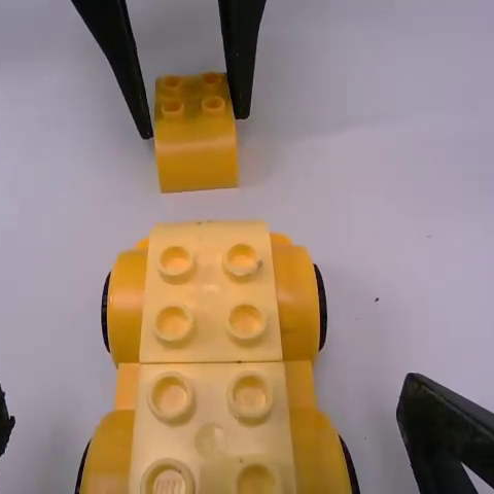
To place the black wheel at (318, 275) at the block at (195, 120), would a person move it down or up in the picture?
up
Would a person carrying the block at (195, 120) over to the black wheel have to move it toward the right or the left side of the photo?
right
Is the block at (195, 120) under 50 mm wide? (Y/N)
Y
